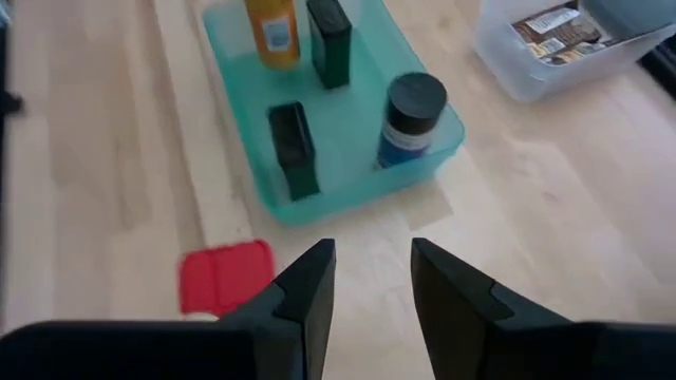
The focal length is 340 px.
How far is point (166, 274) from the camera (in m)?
0.312
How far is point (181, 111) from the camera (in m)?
0.387
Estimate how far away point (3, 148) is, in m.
0.368
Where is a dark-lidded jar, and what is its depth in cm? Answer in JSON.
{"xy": [416, 93], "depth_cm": 25.4}
